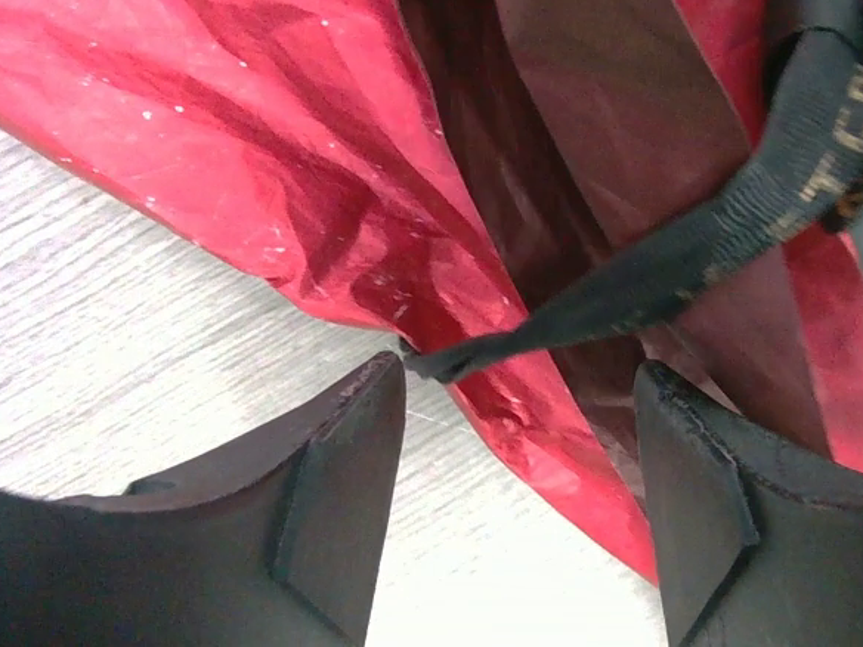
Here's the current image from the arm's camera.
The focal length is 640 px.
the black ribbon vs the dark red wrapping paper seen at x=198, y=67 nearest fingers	The black ribbon.
